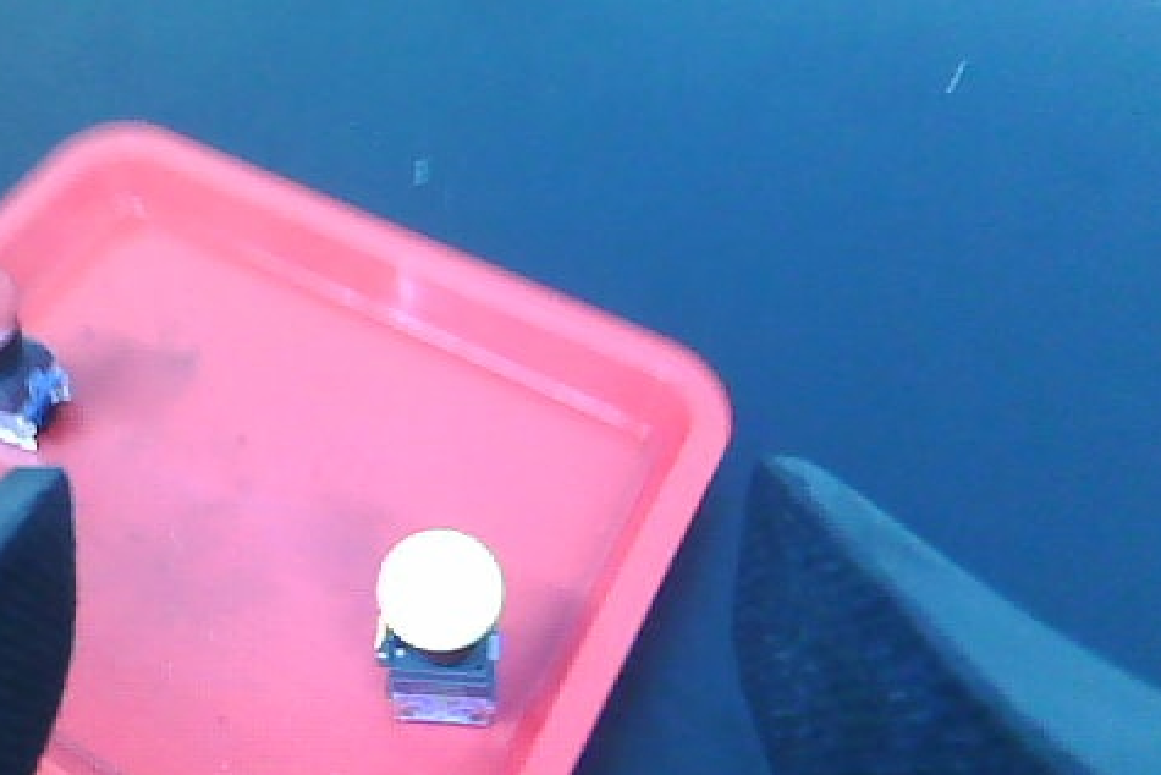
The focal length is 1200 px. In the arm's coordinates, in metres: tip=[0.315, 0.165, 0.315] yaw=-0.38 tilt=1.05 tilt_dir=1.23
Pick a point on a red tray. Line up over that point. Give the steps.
Red tray: pixel (306, 385)
Where the gripper would land: below the image
Offset right in the image ≈ -0.056 m
Offset up in the image ≈ 0.229 m
Image right, in the arm's axes = (cos(yaw), sin(yaw)) = (cos(-0.38), sin(-0.38)) = (0.929, -0.371)
Image up, in the arm's axes = (-sin(yaw), cos(yaw)) = (0.371, 0.929)
Move = offset right · image right + offset up · image up = -0.056 · (0.929, -0.371) + 0.229 · (0.371, 0.929) = (0.033, 0.234) m
New position = tip + move = (0.315, 0.165) + (0.033, 0.234) = (0.348, 0.399) m
Length of the move = √(0.033² + 0.234²) = 0.236 m
Already lined up (within 0.02 m)? 0.236 ≥ 0.02, so no
